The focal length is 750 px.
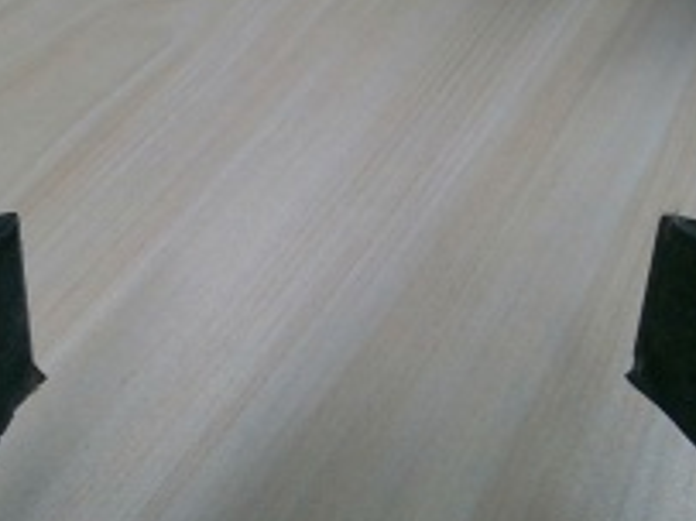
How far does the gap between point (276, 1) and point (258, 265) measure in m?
0.093

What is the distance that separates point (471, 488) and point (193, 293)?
0.208 feet

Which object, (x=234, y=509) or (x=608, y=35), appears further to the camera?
(x=608, y=35)

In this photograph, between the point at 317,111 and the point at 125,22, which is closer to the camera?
the point at 317,111

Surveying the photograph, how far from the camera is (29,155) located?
0.573 feet

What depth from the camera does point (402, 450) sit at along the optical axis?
0.423ft

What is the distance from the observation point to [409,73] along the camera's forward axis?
0.186m

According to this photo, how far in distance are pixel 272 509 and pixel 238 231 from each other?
59mm

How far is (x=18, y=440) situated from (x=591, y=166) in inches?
5.04

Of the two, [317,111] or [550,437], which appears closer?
[550,437]

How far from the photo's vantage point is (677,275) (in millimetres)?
95

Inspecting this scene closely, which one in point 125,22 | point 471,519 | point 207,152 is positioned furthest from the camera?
point 125,22

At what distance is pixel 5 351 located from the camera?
8.7 centimetres

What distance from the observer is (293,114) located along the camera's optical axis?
17.9cm

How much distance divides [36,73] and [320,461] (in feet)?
0.439

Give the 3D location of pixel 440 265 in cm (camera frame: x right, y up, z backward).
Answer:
(1.8, -0.1, -15.1)

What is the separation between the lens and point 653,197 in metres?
0.159

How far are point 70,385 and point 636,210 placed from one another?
0.117 meters

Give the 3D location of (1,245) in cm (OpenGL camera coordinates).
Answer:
(-4.1, 0.2, -8.3)

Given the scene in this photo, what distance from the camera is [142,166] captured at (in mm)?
171

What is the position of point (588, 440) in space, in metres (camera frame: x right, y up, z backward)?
(0.039, -0.029, -0.129)

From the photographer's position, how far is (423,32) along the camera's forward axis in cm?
19.6

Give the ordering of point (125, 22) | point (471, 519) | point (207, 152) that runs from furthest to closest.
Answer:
point (125, 22) → point (207, 152) → point (471, 519)
